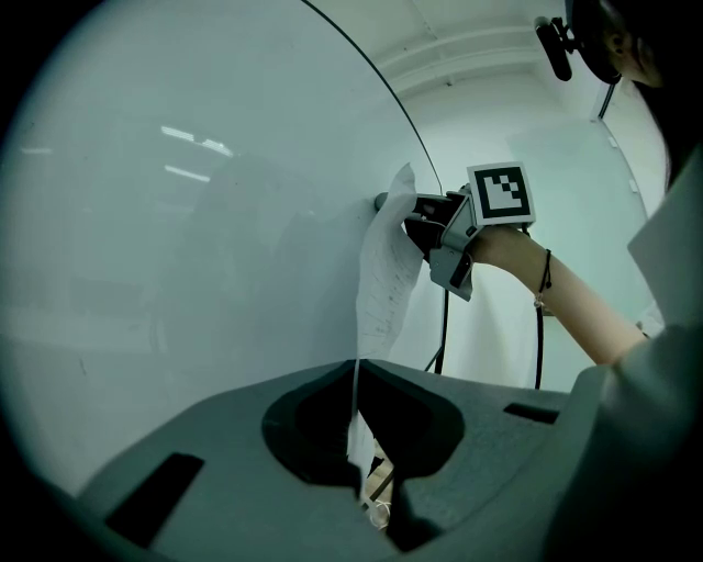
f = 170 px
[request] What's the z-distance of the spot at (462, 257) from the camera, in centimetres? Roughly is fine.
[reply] Around 17cm
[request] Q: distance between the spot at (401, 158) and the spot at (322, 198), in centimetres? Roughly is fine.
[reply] Around 32cm
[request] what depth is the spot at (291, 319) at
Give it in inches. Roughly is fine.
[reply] Around 5in
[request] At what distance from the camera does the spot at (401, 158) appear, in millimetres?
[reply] Around 338mm
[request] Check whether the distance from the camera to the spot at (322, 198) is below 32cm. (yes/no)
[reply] Yes
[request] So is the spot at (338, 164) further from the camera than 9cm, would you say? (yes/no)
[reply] Yes
